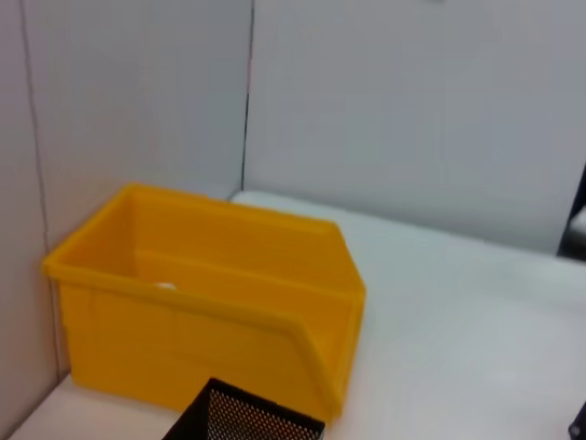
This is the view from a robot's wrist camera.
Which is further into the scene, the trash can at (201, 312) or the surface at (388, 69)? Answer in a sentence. The surface at (388, 69), it's more distant.
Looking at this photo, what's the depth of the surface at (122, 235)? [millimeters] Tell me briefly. 543 mm.
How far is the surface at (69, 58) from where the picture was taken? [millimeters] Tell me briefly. Roughly 438 mm from the viewpoint.
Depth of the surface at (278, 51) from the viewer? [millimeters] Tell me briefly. Depth: 772 mm.
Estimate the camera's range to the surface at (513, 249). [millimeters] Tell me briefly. 779 mm.
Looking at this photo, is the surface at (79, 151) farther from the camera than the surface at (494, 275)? Nope
